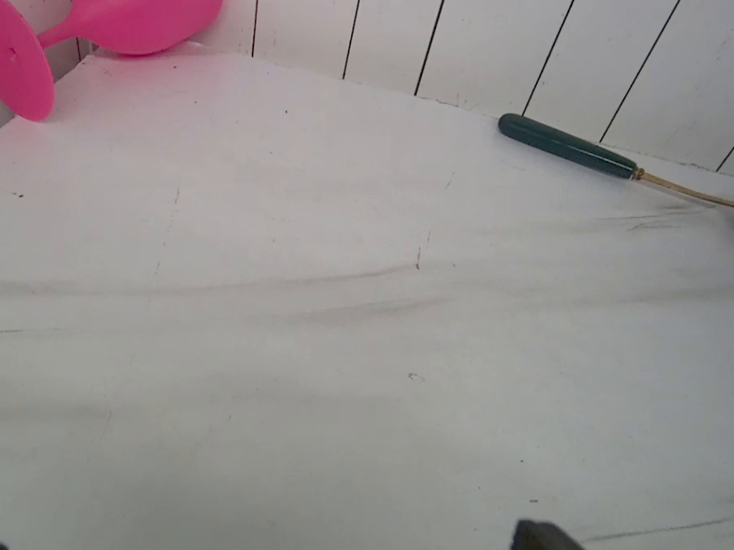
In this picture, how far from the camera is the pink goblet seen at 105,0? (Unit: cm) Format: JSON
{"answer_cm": 33.4}
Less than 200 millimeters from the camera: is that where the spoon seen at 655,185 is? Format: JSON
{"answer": false}
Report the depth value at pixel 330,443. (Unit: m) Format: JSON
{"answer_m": 0.223}
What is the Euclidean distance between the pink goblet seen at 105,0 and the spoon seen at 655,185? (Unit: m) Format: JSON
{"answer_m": 0.390}
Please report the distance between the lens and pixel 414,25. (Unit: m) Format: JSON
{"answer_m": 0.413}
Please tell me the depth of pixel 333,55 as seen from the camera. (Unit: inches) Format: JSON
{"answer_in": 16.9}
